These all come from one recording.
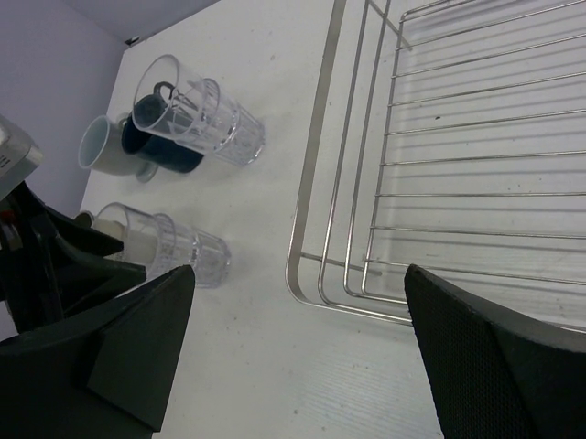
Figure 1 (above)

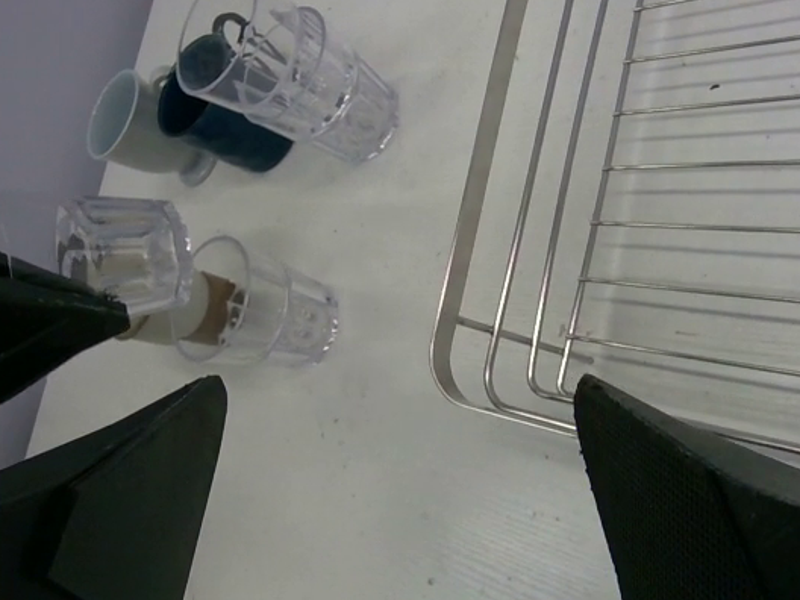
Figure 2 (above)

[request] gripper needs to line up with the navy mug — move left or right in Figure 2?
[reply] left
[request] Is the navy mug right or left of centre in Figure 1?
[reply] left
